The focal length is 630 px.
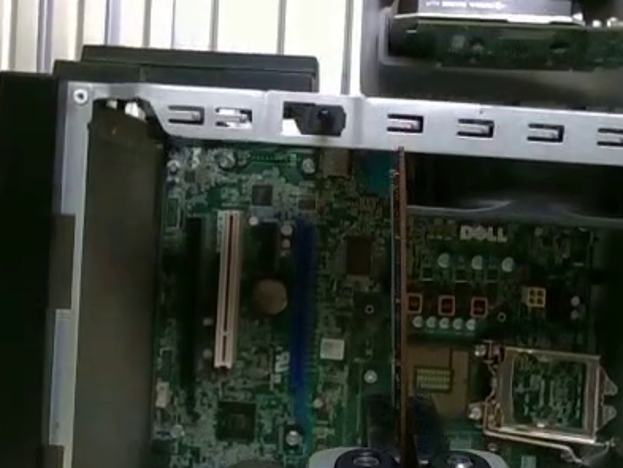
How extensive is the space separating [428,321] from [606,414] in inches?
4.13

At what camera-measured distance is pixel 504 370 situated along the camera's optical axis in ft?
1.129

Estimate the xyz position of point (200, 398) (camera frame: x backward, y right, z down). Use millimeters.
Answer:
(-364, -63, 94)

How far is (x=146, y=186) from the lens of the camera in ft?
1.135

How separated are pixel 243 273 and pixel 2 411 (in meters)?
0.163

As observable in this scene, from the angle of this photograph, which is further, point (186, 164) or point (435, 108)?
point (186, 164)

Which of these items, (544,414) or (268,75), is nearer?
(268,75)

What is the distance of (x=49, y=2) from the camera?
14.66 inches

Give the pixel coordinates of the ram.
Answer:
(403, 297)

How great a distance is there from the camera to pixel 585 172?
209 millimetres

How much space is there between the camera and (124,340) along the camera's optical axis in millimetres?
318

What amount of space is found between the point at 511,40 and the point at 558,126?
0.402ft

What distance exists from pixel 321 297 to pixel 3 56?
0.765ft

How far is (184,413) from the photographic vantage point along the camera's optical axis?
365 mm

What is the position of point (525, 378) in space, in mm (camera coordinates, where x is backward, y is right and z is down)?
(-349, 122, 82)

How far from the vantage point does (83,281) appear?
21.5 centimetres

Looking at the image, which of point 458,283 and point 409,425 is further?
point 458,283

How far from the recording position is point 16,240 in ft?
0.676
